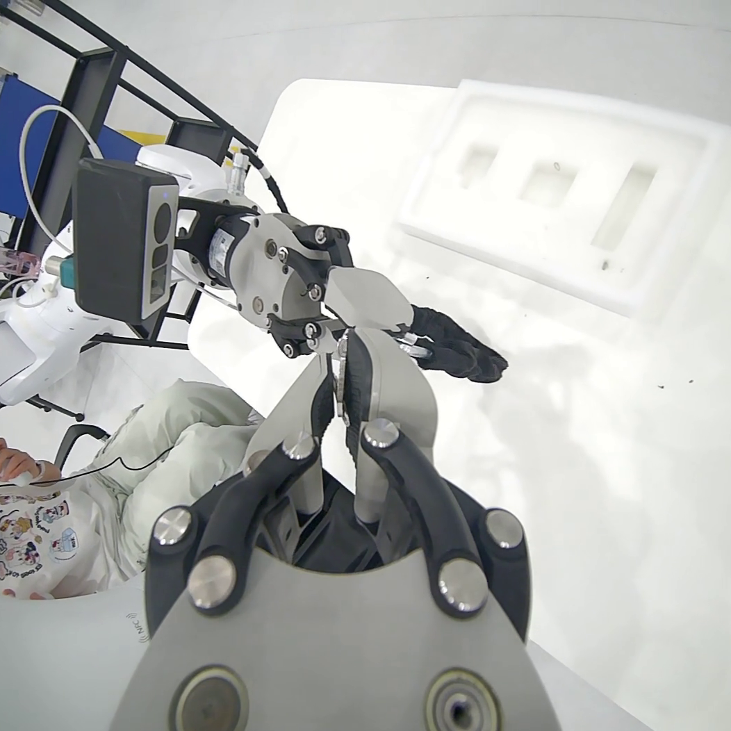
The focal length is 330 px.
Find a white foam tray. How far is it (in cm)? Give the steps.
Location: (568, 192)
Endpoints: (438, 130), (682, 223)
Size in pixels = sqrt((682 - 438)**2 + (223 - 130)**2) = 261 px
Actual size ~ 29.9 cm
Distance = focal length * actual size / size in pixels = 330 * 29.9 / 261 = 37.8 cm
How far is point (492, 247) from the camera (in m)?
0.393
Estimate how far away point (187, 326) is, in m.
1.656
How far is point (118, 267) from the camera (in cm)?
14.7
